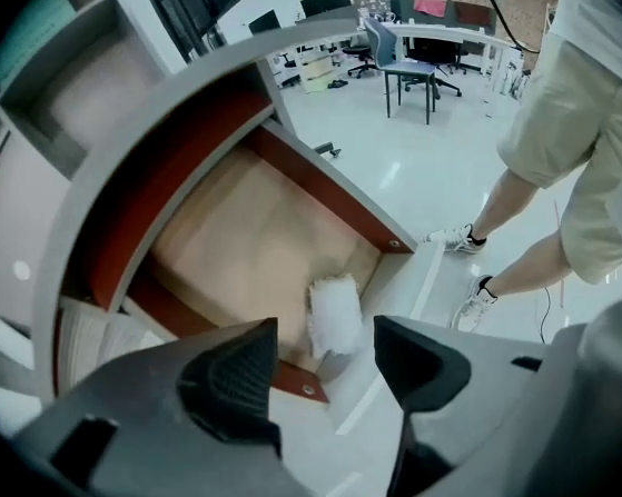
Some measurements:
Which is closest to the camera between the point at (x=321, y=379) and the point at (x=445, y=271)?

the point at (x=321, y=379)

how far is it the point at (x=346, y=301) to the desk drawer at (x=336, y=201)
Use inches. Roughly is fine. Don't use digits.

four inches

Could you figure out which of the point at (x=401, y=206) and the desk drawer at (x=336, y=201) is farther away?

the point at (x=401, y=206)

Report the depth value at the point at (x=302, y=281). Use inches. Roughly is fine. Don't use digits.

seven inches

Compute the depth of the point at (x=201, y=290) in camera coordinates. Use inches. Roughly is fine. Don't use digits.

six inches

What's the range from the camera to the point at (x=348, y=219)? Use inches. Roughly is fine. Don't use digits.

seven inches

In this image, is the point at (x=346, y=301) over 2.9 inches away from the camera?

yep

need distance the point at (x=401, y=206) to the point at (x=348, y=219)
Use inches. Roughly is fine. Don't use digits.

thirty inches

